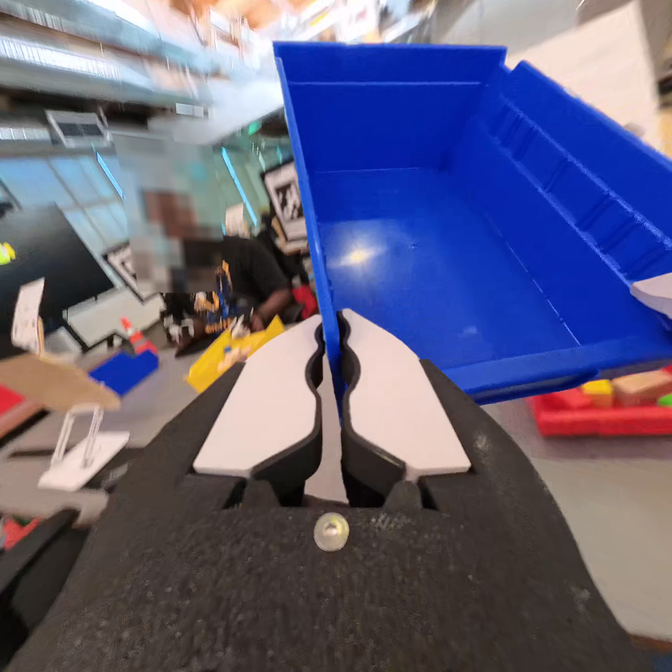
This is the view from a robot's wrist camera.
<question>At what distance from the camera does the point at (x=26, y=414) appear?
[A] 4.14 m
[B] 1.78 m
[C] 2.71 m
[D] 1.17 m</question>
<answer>[D] 1.17 m</answer>
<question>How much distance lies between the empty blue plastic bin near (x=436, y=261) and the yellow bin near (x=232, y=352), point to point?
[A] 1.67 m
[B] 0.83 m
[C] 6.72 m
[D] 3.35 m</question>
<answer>[B] 0.83 m</answer>
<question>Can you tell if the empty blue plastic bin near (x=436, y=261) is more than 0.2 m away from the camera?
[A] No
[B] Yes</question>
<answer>[B] Yes</answer>
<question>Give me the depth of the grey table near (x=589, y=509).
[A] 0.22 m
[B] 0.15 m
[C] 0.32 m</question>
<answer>[C] 0.32 m</answer>
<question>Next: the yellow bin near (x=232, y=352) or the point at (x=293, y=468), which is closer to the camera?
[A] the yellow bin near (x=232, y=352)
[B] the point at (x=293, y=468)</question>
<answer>[B] the point at (x=293, y=468)</answer>
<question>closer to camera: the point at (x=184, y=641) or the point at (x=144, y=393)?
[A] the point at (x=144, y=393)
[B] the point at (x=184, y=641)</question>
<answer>[B] the point at (x=184, y=641)</answer>
